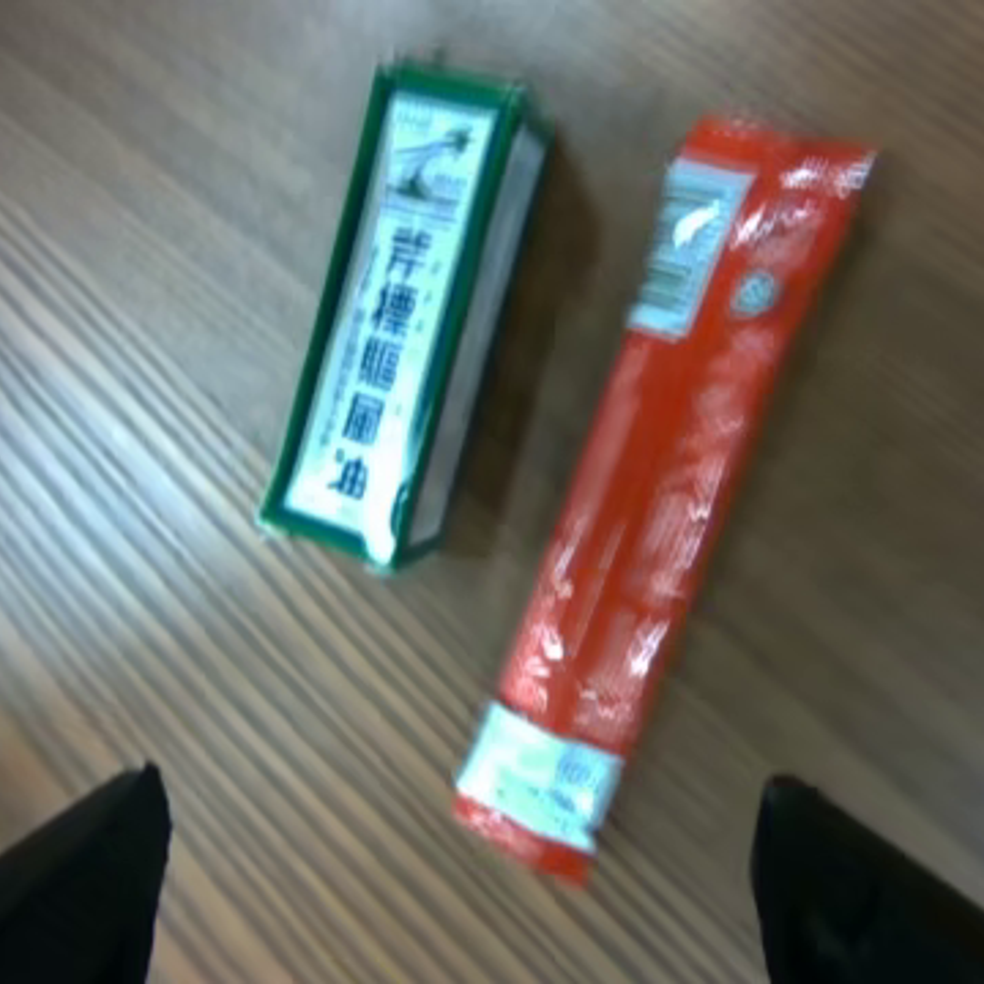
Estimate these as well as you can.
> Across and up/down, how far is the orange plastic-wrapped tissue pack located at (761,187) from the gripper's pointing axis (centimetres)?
5.5cm to the right / 5.4cm up.
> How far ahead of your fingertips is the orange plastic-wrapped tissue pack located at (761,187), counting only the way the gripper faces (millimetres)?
98mm.
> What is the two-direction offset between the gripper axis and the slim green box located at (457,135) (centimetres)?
0.1cm to the left / 6.3cm up.
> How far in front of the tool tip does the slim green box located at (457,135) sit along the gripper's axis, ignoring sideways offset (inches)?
4.0in.
